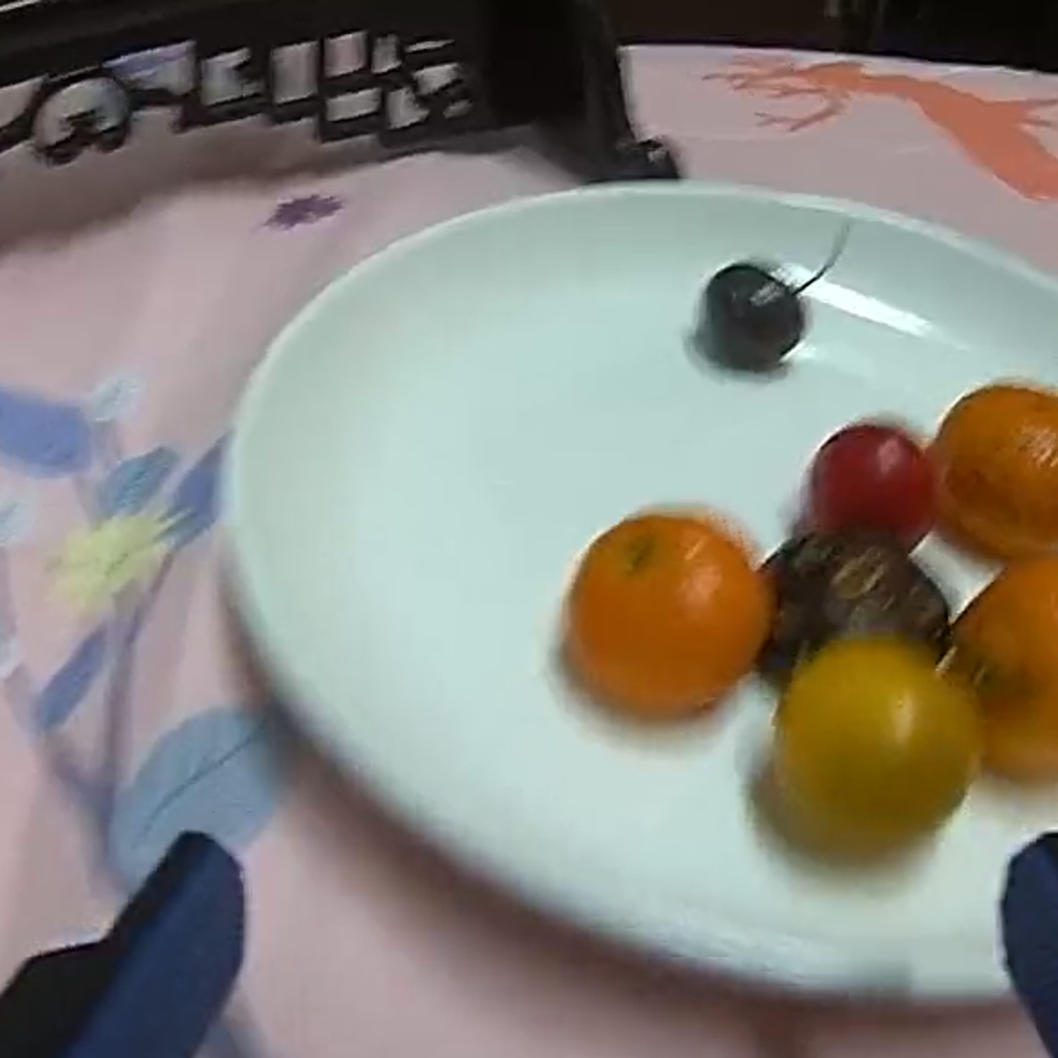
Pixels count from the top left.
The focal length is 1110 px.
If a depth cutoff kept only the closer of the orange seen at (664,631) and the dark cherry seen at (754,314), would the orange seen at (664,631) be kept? yes
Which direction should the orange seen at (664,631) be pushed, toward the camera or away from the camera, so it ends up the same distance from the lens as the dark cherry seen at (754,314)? away from the camera
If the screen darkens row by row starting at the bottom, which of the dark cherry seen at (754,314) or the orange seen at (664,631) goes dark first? the orange
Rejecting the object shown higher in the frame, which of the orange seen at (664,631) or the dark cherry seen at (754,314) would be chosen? the orange
